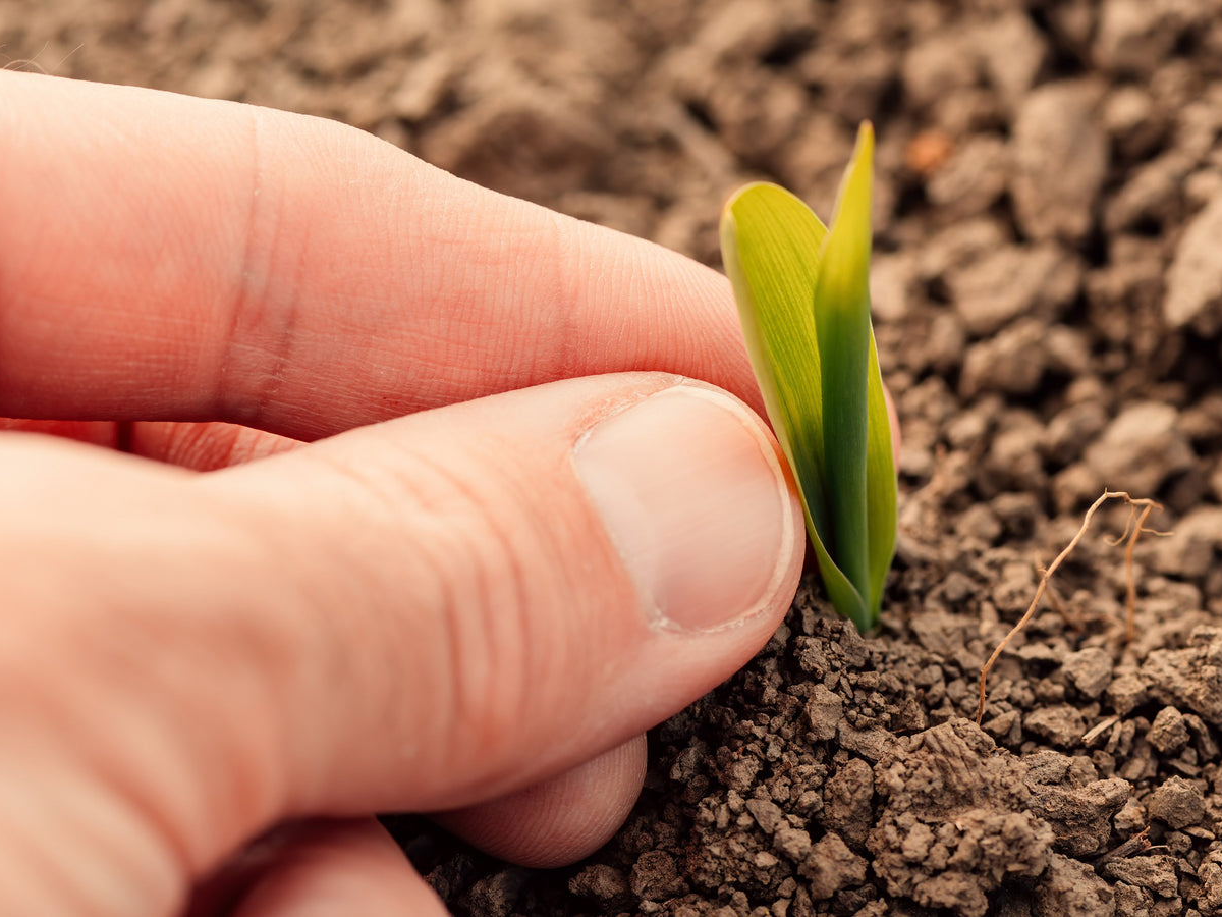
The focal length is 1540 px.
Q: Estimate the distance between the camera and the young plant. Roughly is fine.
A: 0.10 meters
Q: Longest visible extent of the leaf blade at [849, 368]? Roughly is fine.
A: 0.03 meters
